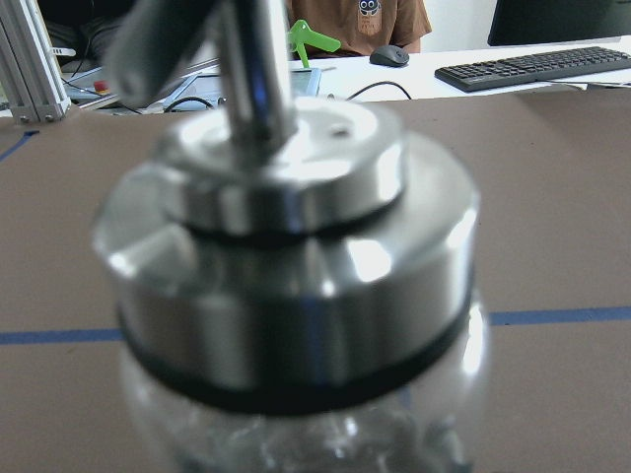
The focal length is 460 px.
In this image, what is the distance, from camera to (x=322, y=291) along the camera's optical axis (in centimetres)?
11.4

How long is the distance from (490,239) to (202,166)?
26.3 cm

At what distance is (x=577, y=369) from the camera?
233mm

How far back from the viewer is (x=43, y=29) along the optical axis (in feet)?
1.818

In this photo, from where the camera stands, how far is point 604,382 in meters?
0.225

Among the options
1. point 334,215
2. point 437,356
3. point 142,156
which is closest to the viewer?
point 334,215

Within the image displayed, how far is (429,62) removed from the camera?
1.108 m

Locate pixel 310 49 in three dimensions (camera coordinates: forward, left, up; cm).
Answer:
(123.7, 1.8, 50.3)

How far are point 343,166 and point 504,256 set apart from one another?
0.223 meters

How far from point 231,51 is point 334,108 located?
0.062 metres

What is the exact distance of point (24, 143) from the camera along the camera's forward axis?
54.0cm

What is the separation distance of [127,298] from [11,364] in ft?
0.610

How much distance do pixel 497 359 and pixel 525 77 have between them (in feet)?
2.807

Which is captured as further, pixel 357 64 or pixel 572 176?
pixel 357 64

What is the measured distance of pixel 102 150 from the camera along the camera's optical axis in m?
0.510

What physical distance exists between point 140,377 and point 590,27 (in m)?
0.777

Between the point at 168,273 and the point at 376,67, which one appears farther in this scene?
the point at 376,67

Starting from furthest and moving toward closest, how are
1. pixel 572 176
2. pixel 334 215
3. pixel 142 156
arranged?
1. pixel 142 156
2. pixel 572 176
3. pixel 334 215

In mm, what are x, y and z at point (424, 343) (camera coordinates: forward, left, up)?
(166, -39, -40)

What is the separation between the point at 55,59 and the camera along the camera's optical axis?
0.569m

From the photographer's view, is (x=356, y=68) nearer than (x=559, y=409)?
No

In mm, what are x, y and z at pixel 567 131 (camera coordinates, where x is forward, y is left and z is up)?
(488, -269, 111)

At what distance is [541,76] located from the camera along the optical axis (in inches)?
36.90
